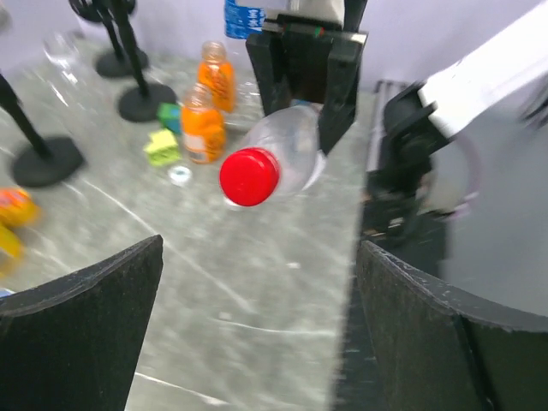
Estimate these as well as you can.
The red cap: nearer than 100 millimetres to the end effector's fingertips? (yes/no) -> yes
